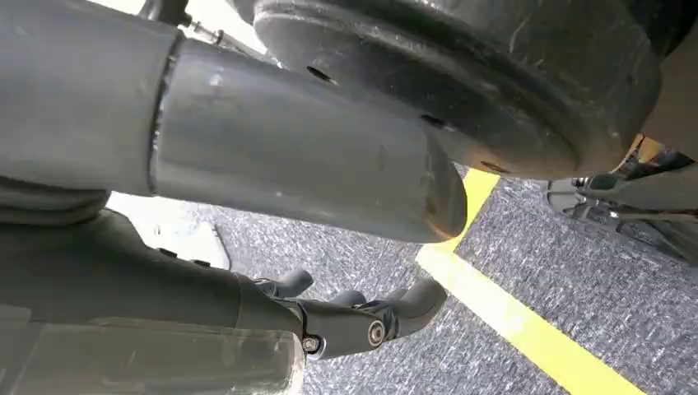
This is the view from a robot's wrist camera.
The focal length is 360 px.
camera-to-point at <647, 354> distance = 18.6 inches
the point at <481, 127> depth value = 3.1 inches
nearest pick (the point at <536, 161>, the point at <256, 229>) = the point at <536, 161>
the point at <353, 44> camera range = 2.8 inches
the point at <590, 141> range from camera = 2.9 inches
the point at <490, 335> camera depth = 23.8 inches
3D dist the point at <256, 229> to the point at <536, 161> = 42.7 inches
